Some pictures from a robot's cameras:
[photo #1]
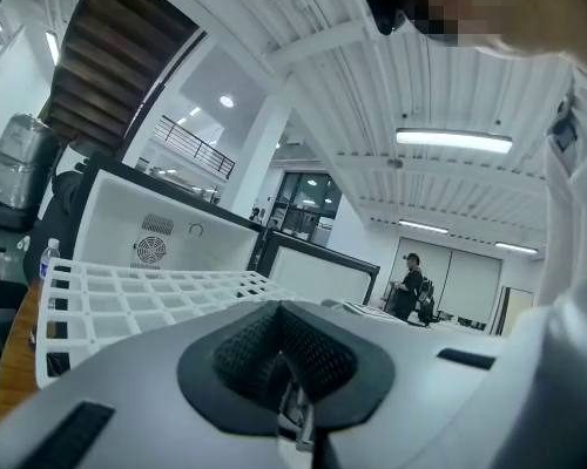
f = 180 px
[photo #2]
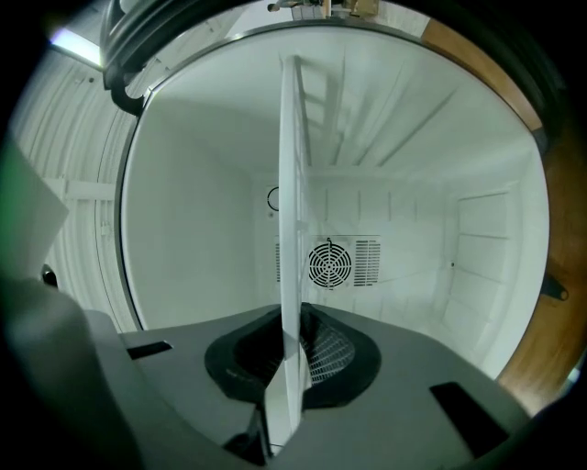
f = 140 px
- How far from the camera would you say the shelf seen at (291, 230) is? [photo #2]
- 0.08 m
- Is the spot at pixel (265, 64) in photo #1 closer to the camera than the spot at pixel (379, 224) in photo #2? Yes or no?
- No
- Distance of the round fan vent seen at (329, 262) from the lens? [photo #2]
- 0.25 m
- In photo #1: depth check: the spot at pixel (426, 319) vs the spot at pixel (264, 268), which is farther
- The spot at pixel (426, 319)
